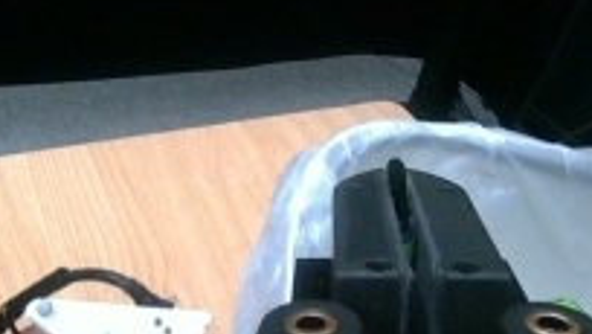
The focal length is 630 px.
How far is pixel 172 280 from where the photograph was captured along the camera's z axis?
51.4 cm

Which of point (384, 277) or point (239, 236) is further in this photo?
point (239, 236)

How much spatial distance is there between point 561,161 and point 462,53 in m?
1.283

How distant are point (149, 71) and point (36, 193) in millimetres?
1100

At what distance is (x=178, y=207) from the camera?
22.90 inches

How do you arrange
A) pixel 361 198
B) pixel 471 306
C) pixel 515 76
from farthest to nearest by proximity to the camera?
pixel 515 76, pixel 361 198, pixel 471 306

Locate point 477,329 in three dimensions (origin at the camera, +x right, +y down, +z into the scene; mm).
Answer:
(23, 20, 77)

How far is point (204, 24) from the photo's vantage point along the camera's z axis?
1585 mm

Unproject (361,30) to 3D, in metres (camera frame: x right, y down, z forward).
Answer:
(0.184, -0.377, 1.763)

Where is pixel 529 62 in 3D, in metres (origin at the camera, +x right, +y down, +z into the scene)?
(0.598, -0.267, 1.594)

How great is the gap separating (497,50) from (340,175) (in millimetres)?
1519

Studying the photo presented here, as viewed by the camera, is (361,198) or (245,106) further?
(245,106)

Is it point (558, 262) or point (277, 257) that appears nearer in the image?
point (277, 257)

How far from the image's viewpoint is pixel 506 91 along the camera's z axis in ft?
5.513

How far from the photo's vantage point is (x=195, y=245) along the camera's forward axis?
54.7 centimetres

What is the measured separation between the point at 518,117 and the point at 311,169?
1.547 meters

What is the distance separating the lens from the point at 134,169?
2.006ft

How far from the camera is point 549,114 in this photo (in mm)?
1621

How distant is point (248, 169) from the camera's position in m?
0.639

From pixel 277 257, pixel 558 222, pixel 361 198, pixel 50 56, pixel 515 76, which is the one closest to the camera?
pixel 361 198

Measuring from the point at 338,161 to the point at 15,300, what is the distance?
21.4 cm

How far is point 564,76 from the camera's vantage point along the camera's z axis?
1.547 metres

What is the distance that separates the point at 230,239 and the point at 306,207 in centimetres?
33.0
